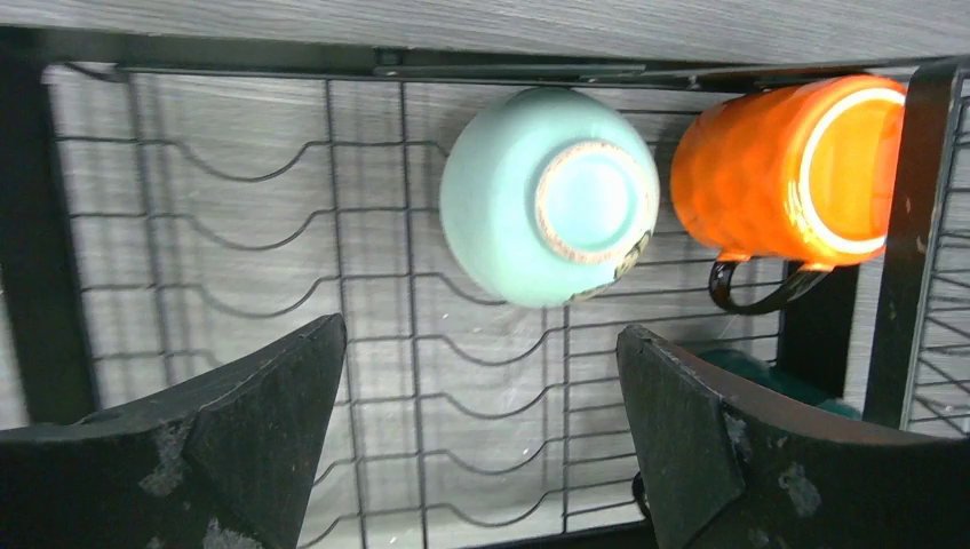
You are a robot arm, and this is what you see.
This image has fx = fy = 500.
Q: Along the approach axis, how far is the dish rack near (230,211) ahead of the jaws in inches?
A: Approx. 4.6 in.
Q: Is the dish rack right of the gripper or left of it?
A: Left.
